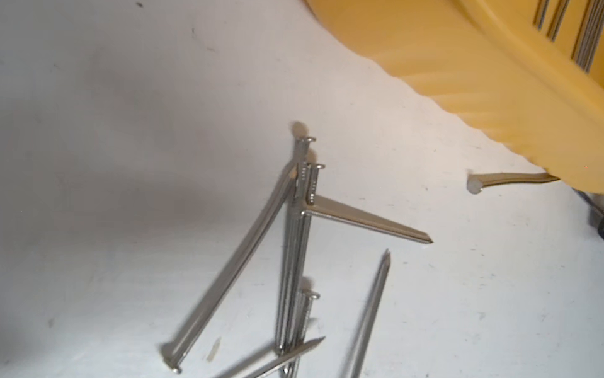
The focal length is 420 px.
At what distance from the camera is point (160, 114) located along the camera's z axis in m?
0.122

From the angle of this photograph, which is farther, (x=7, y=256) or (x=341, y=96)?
(x=341, y=96)

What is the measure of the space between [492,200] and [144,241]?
161 millimetres

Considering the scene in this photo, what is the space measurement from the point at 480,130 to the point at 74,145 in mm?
165

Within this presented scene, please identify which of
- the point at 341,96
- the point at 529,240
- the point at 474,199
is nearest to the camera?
the point at 341,96

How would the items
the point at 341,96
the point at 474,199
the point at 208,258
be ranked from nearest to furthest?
1. the point at 208,258
2. the point at 341,96
3. the point at 474,199

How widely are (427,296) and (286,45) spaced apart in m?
0.116

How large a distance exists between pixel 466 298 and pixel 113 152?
166mm

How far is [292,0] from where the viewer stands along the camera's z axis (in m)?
0.145

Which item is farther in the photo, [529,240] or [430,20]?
[529,240]

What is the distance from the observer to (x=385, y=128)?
17.1 centimetres

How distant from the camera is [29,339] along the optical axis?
10.5 cm

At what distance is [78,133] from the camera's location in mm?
110

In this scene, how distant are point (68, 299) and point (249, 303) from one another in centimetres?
5.7

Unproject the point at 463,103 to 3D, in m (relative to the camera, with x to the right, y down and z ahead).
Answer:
(0.059, -0.029, 0.171)

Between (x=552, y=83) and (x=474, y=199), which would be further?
(x=474, y=199)

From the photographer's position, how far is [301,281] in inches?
5.84

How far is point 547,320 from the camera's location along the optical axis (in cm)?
24.2

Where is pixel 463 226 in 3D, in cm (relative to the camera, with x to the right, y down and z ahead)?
(7.1, 1.6, 20.0)

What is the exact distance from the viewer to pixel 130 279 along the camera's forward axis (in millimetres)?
119

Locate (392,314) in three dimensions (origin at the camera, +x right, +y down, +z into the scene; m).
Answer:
(0.036, 0.049, 0.179)

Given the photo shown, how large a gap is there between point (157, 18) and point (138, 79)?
1.7 cm

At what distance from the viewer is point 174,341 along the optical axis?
0.417 ft
